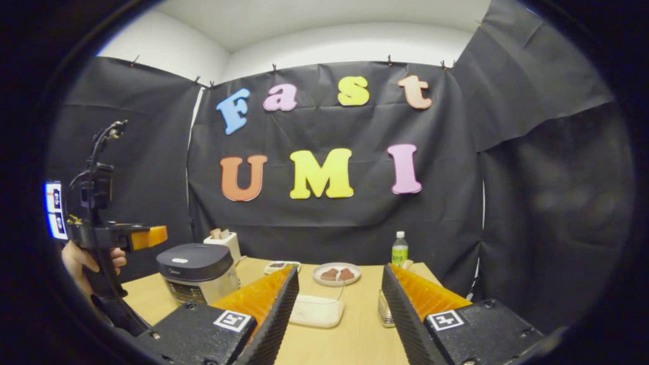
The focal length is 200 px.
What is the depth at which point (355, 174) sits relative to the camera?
1.050 metres

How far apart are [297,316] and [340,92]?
1.228 meters

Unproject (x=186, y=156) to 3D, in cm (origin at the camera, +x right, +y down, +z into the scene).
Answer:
(-93.8, -21.4, 109.1)

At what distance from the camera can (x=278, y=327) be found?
74 mm

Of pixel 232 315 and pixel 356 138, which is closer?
pixel 232 315

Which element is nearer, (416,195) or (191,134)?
(416,195)

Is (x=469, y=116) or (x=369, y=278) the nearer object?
(x=369, y=278)

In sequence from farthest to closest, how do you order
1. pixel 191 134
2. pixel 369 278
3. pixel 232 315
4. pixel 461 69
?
pixel 191 134 → pixel 461 69 → pixel 369 278 → pixel 232 315

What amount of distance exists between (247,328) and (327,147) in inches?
42.52

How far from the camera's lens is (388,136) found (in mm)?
1026

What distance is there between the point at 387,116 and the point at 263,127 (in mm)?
737

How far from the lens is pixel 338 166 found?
42.05 inches

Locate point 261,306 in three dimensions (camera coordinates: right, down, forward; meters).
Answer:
(-0.035, 0.074, 0.082)

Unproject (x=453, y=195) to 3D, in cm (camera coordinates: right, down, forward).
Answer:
(67.5, 6.8, 87.9)

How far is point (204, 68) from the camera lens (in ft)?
5.104

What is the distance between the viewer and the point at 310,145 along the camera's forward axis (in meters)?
1.103

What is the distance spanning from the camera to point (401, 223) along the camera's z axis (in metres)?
0.957

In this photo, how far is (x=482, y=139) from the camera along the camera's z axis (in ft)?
2.571

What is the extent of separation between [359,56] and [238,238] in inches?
63.06

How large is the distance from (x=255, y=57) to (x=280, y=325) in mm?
2542

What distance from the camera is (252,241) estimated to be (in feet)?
3.409

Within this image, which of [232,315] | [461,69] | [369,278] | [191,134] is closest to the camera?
[232,315]

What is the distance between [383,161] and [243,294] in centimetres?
101.4
